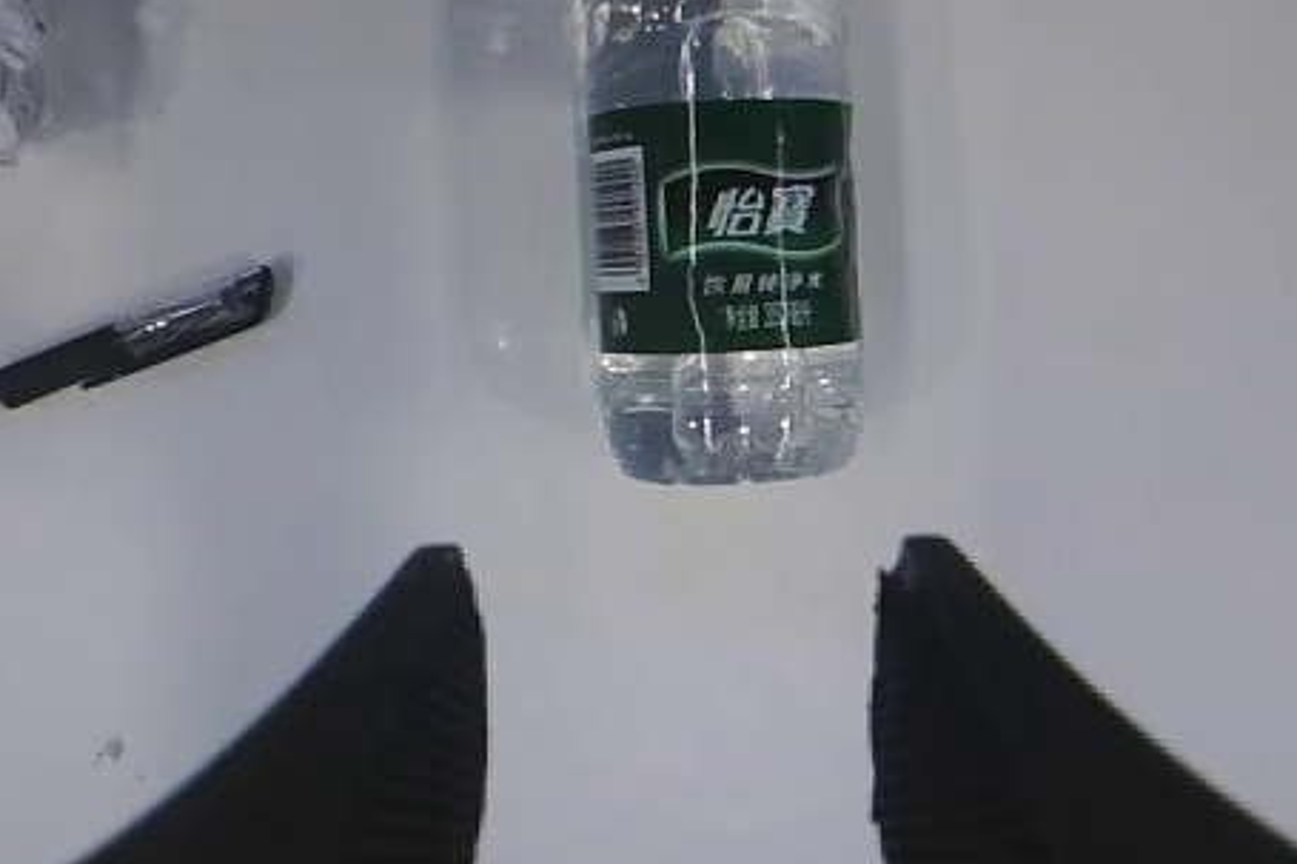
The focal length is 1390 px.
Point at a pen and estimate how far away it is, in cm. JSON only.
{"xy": [183, 326], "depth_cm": 33.8}
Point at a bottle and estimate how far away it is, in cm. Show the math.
Position in the image: (716, 12)
Edges: (588, 76), (844, 67)
Size in pixels = √((844 - 588)² + (76 - 67)²) = 256 px
True size ≈ 5.7 cm
Depth = focal length × true size / size in pixels = 1390 × 5.7 / 256 = 30.9 cm
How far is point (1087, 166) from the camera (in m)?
0.359
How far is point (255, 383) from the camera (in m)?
0.346
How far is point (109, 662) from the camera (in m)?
0.345
